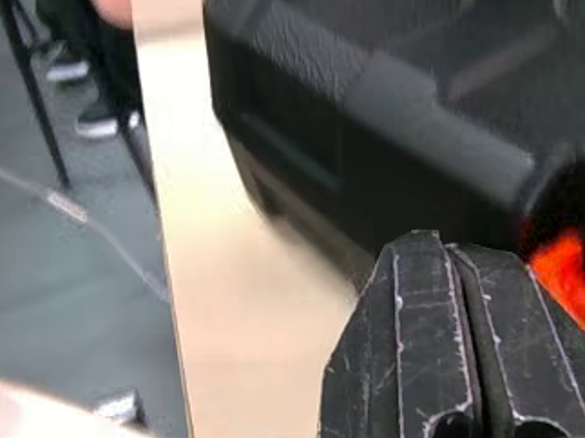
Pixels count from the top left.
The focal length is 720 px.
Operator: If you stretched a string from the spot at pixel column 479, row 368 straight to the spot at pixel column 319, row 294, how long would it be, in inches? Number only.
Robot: 4
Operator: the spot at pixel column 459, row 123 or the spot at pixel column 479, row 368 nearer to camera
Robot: spot at pixel column 479, row 368
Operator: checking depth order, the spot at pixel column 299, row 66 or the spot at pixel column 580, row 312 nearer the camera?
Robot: spot at pixel column 580, row 312
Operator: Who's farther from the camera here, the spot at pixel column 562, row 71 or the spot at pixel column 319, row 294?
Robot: spot at pixel column 319, row 294
